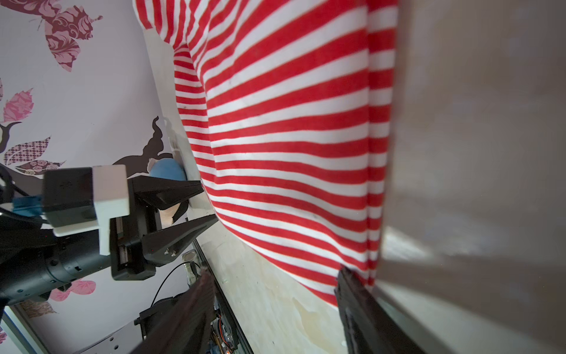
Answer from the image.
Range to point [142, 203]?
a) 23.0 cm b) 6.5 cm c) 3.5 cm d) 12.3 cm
a
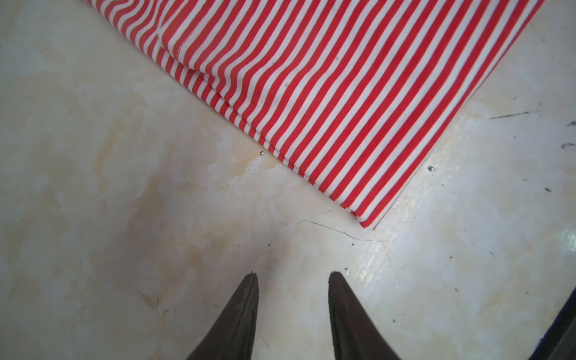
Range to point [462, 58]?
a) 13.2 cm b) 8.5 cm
a
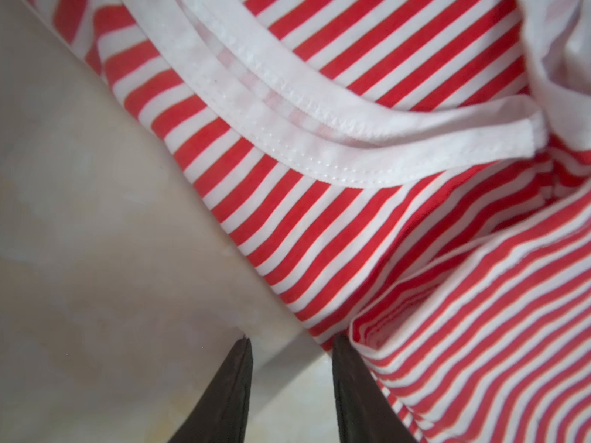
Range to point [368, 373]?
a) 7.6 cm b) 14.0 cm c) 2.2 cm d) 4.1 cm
a
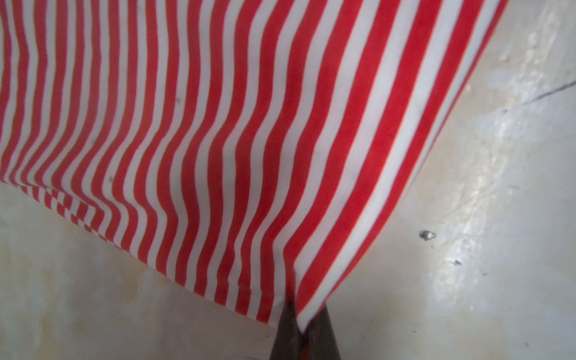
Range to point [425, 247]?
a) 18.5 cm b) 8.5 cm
b
